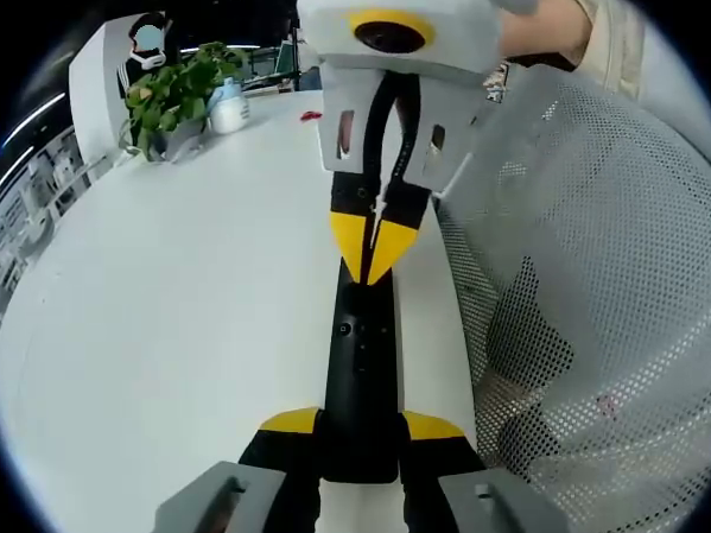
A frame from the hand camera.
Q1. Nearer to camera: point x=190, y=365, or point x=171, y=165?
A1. point x=190, y=365

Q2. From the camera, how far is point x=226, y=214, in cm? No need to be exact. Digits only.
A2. 25

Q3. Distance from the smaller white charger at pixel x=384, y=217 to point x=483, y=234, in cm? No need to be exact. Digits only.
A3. no smaller white charger visible

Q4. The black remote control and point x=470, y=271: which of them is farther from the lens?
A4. point x=470, y=271

